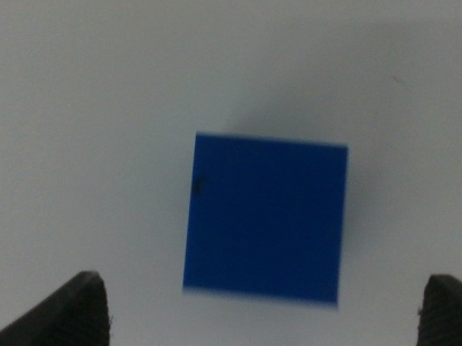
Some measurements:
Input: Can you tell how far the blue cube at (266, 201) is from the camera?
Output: approximately 16.8 centimeters
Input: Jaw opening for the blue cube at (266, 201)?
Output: approximately 5.0 centimeters
